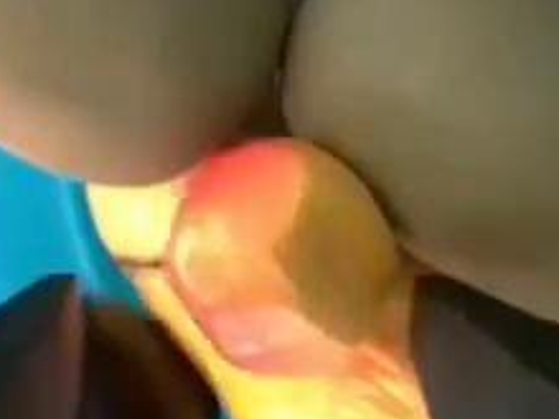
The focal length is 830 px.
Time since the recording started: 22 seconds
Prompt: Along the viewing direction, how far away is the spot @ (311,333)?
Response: 4.2 inches

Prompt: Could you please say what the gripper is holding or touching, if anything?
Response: It is hard to be sure, but no object appears to be clearly gripped between the dark, blurry shapes at the bottom corners.

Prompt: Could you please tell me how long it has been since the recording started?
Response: It has been 22 seconds since the recording started.

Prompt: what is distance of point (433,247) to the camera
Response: 4.4 inches

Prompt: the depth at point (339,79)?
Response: 4.3 inches

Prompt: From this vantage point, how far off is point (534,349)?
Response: 3.3 inches

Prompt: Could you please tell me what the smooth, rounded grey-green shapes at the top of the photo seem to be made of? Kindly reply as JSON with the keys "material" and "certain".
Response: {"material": "possibly rubber or plastic", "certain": false}

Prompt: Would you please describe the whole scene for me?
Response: This is a blurry close-up of a rounded, fruit-like object in red, yellow and green, with bright yellow and orange areas around it. Large, smooth grey-green shapes fill the top, and a blue area shows on the left. Dark, out-of-focus shapes sit at the bottom corners.

